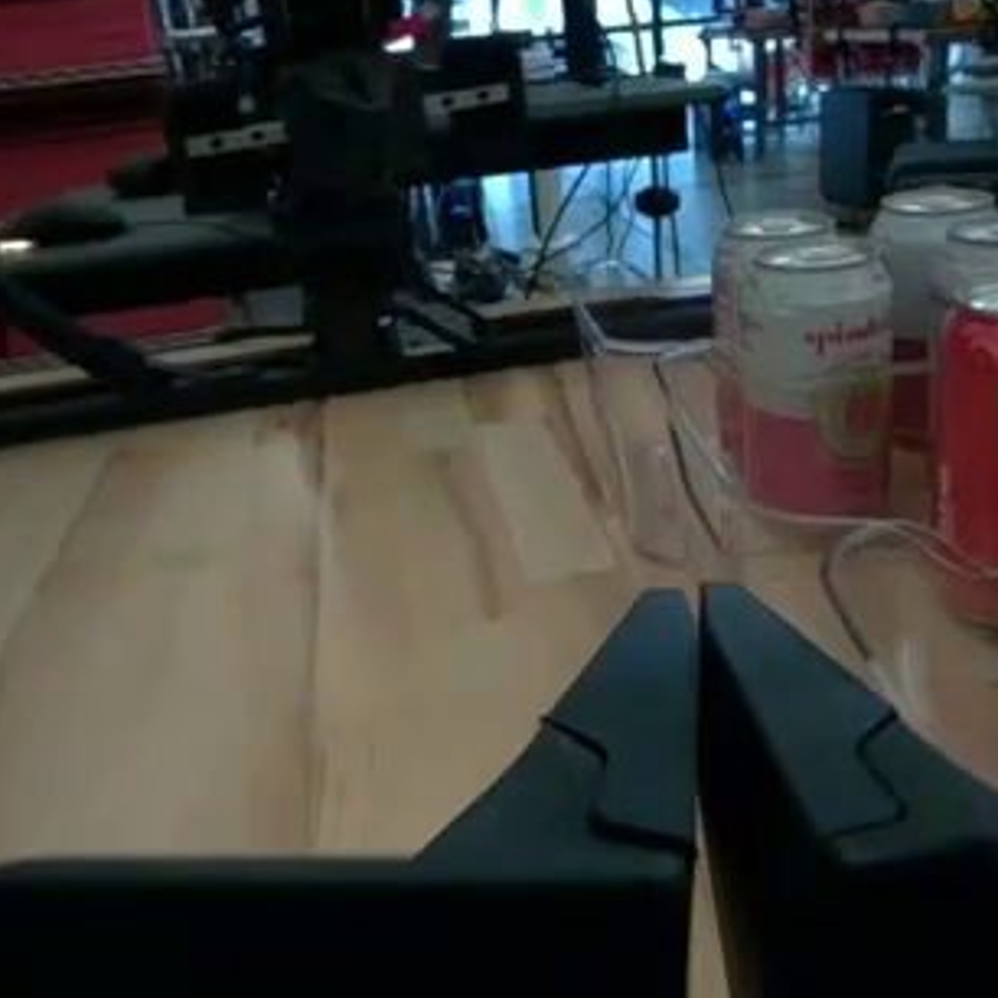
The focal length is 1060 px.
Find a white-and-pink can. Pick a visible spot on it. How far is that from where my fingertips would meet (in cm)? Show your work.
Where the fingertips would meet: pixel (668, 630), depth ≈ 10.9 cm
White-and-pink can: pixel (820, 295), depth ≈ 44.1 cm
Ahead = object depth - fingertip depth = 44.1 - 10.9 = 33.2 cm
Right of the fingertips ≈ 9.5 cm
Down from the fingertips ≈ -8.3 cm
Distance = √(ahead² + right² + down²) = √(33.2² + 9.5² + (-8.3)²) = 35.5 cm
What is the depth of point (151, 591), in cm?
50.6
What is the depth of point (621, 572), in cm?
47.7
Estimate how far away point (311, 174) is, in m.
0.540
